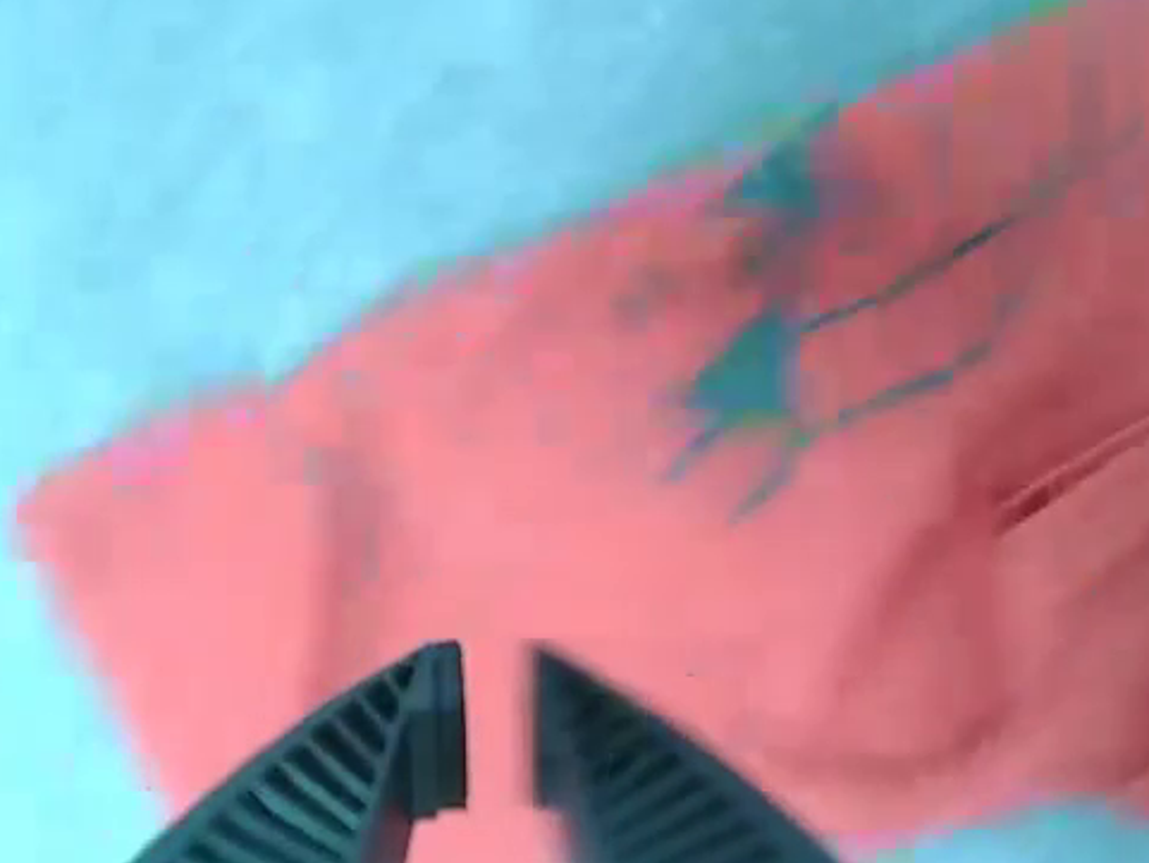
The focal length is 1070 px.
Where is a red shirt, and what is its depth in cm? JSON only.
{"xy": [844, 507], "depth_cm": 22.5}
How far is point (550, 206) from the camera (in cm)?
23.9
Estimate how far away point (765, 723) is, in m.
0.23
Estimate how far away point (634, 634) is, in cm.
23.8
